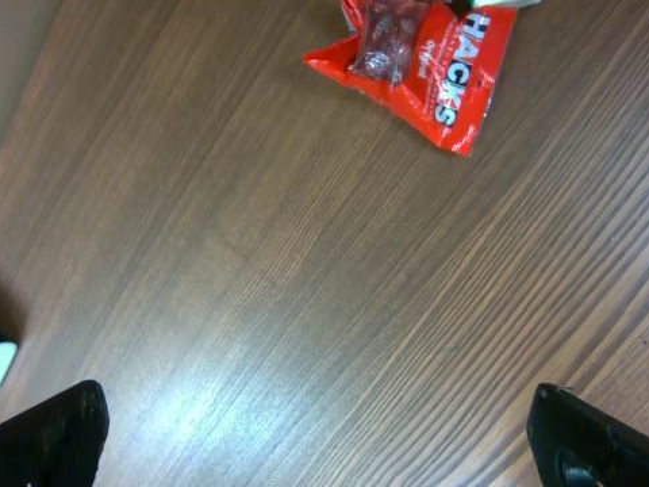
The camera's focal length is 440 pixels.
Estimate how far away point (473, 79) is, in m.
0.35
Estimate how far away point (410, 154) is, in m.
0.39
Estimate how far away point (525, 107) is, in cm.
36.7
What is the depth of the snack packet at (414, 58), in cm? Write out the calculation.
Real size: about 12.4 cm
Endpoints: (348, 38), (494, 83)
Size in pixels = sqrt((494 - 348)^2 + (83 - 38)^2) = 153 px
Depth = focal length * real size / size in pixels = 440 * 12.4 / 153 = 35.7 cm
